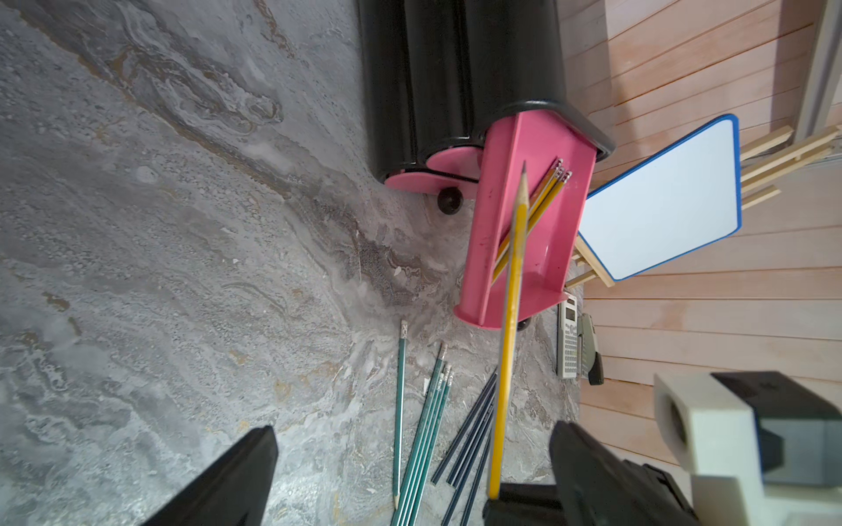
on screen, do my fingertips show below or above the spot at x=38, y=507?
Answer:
Above
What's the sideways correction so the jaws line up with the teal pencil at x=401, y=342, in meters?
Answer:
0.012 m left
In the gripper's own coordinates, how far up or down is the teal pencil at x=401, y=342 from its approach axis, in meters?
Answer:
0.122 m down
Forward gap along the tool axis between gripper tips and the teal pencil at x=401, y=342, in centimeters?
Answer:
Roughly 18.9 cm
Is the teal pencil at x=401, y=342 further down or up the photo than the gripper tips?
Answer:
Up
